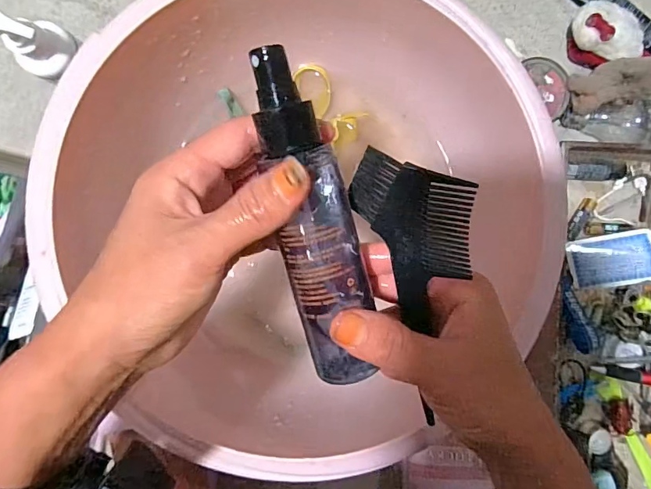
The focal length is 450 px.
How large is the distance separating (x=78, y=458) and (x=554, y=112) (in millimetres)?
461

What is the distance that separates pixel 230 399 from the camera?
0.38 meters

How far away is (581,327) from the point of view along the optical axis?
0.44 metres

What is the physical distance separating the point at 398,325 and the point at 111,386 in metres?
0.12

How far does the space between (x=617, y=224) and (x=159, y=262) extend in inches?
18.39

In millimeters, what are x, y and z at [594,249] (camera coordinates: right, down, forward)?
(289, 5, 456)

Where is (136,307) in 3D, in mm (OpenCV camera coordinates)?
(-70, 23, 177)

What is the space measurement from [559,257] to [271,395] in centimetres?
26.1

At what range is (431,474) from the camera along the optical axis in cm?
42.3

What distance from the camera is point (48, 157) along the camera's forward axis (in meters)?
0.31

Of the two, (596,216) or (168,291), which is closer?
(168,291)

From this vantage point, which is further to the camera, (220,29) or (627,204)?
(627,204)

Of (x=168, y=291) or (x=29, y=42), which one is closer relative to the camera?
(x=168, y=291)

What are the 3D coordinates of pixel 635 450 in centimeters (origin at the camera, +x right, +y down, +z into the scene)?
(33.6, 22.1, 47.6)

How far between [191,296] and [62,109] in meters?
0.21

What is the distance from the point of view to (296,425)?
14.56 inches

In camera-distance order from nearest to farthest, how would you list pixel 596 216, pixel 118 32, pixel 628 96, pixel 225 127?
pixel 225 127
pixel 118 32
pixel 628 96
pixel 596 216

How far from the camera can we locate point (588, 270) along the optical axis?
45.8 cm

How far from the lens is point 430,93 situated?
40.3 centimetres

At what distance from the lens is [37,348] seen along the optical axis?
185mm

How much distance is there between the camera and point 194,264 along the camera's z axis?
174 mm

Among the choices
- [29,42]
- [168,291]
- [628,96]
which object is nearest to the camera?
[168,291]
